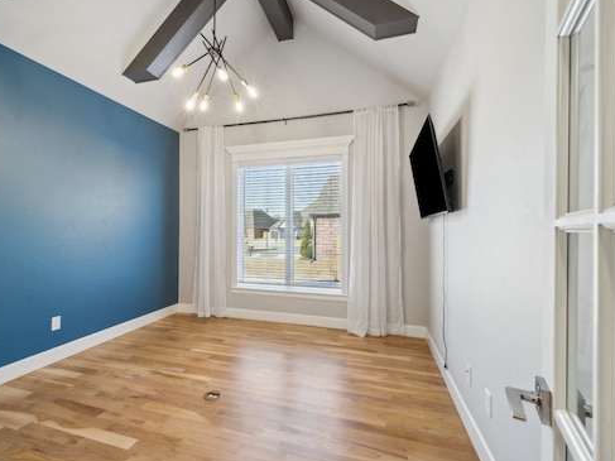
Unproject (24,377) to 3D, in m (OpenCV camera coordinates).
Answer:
(-2.39, 1.23, 2.25)

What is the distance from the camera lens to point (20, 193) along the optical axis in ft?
7.48

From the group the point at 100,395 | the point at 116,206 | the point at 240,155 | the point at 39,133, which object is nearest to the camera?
the point at 100,395

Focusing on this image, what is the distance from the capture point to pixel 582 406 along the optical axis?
59 cm

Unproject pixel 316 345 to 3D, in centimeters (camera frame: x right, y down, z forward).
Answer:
(8, 123, 311)

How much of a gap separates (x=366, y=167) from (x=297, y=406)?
2574 millimetres

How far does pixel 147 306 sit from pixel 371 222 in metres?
3.08

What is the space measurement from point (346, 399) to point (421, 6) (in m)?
2.87

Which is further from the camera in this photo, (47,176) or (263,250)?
(263,250)

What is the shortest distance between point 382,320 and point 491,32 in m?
2.76

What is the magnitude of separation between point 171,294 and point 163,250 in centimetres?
67

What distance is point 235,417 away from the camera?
1871 millimetres

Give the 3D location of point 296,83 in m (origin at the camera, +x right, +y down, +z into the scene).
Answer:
(-0.17, -1.90, 3.77)

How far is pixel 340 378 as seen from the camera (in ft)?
7.99

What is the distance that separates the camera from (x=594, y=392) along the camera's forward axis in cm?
46

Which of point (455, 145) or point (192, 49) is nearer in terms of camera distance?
point (455, 145)

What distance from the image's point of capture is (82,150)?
2825 millimetres

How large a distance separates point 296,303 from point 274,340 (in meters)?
0.69

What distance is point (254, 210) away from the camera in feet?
13.4

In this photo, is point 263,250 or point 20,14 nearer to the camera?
point 20,14

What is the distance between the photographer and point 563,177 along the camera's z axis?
0.65 m

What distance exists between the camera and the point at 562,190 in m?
0.65

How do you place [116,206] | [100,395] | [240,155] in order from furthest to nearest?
[240,155] > [116,206] > [100,395]
